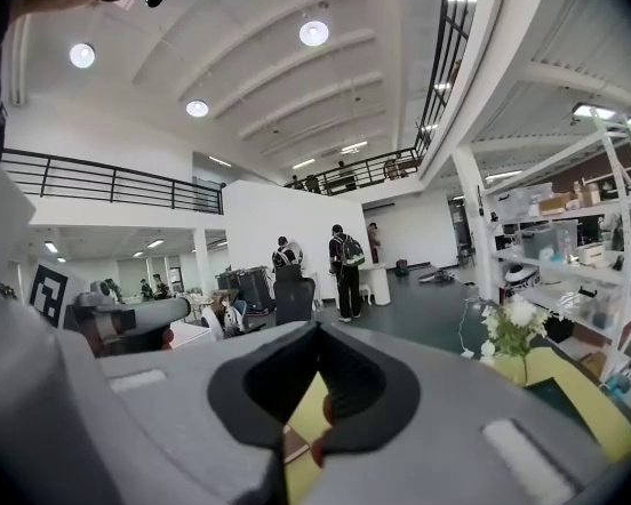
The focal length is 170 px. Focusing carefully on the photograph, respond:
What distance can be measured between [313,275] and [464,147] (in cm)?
360.7

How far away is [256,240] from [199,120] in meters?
4.553

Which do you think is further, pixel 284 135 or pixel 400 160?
pixel 284 135

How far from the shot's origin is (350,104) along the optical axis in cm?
476.3

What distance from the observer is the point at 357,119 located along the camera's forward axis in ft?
18.221

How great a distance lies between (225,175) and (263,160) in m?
1.800

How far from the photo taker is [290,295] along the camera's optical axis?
5.448ft

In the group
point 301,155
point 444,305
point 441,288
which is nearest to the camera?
point 444,305

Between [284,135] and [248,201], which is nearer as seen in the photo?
[248,201]

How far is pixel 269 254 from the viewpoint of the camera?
4.219 m

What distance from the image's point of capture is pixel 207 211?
4.622 meters

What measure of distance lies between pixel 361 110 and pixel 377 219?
4.245 metres

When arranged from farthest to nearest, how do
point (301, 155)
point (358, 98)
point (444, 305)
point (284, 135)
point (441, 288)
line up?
point (301, 155), point (284, 135), point (358, 98), point (441, 288), point (444, 305)

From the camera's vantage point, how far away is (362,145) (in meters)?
6.786

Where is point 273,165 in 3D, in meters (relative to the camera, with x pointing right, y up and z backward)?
(-1.973, 4.074, -7.322)

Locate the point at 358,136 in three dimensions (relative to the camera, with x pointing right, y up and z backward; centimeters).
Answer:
(193.1, 518.3, -659.3)

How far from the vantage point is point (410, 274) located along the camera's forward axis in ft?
15.241

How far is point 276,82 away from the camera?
3.645 m

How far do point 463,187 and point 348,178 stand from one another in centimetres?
359.3

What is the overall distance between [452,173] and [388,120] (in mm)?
3588

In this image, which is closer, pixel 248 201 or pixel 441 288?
pixel 441 288

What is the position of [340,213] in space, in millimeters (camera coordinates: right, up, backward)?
(518, 827, -3517)

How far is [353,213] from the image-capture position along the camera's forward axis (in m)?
3.431
